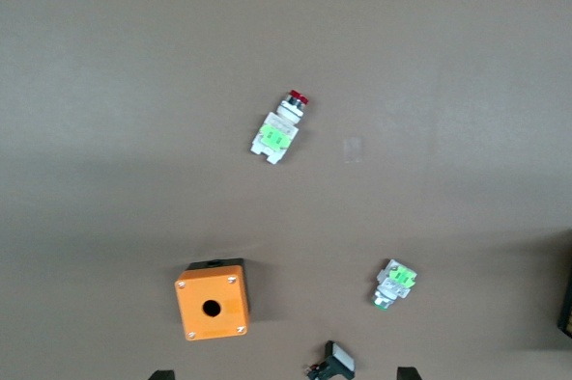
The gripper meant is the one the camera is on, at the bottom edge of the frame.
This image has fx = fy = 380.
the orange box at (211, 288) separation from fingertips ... 282 millimetres
